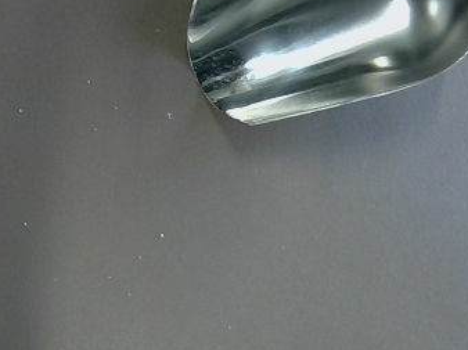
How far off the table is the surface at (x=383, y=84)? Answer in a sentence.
Relative to the table, the height of the surface at (x=383, y=84) is 0.022 meters.
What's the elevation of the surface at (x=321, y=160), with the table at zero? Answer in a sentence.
Measured up from the table, the surface at (x=321, y=160) is at 0.000 meters.
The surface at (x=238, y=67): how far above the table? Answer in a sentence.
Measured up from the table, the surface at (x=238, y=67) is at 0.015 meters.
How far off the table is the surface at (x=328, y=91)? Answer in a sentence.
Relative to the table, the height of the surface at (x=328, y=91) is 0.018 meters.
